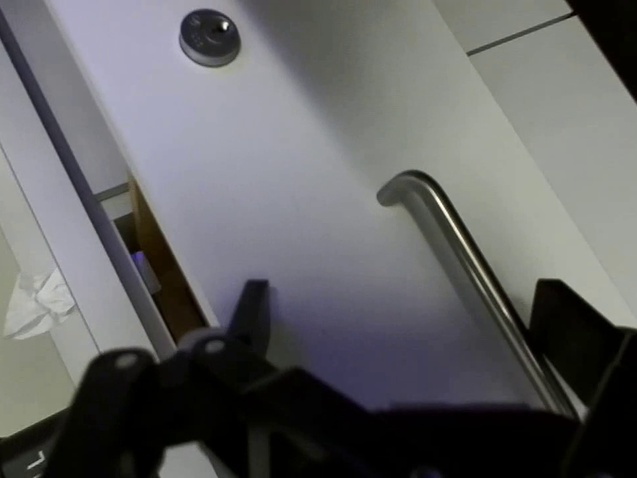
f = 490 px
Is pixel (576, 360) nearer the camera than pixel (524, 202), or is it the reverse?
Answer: Pixel (576, 360)
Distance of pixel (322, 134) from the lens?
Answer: 18.4 cm
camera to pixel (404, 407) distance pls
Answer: 16.1 cm
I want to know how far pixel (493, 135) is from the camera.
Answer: 20.9 cm
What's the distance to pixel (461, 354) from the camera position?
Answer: 17.1 cm
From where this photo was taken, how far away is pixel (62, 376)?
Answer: 93.3 cm
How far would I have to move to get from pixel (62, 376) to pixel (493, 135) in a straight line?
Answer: 97.3 cm
